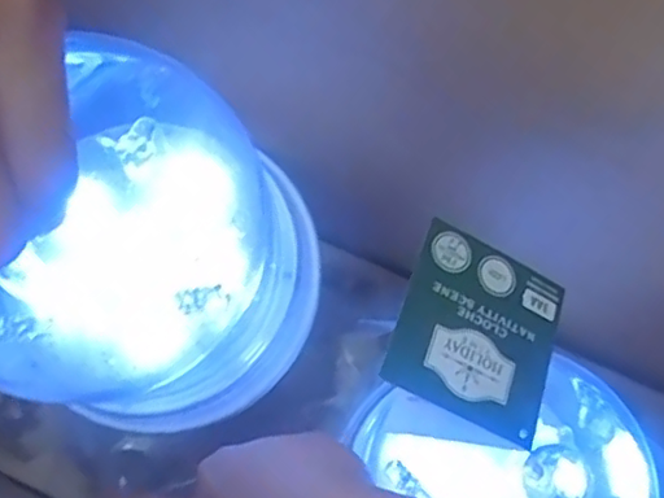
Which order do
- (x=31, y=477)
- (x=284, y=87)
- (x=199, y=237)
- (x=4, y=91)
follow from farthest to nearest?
(x=31, y=477), (x=284, y=87), (x=199, y=237), (x=4, y=91)

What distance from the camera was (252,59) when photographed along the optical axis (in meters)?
0.339

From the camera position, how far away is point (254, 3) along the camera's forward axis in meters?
0.323

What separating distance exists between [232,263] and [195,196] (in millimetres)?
37

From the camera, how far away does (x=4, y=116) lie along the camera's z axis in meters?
0.144

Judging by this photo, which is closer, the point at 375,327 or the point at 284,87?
the point at 284,87

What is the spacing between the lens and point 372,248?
0.436 meters

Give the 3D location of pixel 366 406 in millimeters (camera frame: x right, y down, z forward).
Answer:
(20, 91, 427)

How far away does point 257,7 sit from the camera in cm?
32.5

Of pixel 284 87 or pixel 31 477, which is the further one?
pixel 31 477

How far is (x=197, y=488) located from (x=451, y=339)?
0.122 m

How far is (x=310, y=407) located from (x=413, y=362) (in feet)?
0.575

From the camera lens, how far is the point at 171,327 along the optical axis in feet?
1.023

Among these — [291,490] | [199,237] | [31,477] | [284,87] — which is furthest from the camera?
[31,477]

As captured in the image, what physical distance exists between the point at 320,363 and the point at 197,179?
0.164 metres

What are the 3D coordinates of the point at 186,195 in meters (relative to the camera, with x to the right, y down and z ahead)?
(-0.060, -0.022, 0.307)

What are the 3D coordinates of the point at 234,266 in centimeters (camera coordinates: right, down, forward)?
(-4.3, 0.8, 32.9)

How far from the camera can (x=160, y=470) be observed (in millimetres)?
409

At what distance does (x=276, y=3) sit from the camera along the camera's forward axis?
0.327 meters

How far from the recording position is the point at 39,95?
14.9cm

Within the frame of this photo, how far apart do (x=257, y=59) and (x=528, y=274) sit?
15.6 centimetres

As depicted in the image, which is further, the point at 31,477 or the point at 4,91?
the point at 31,477

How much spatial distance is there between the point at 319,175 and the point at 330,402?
0.132 meters
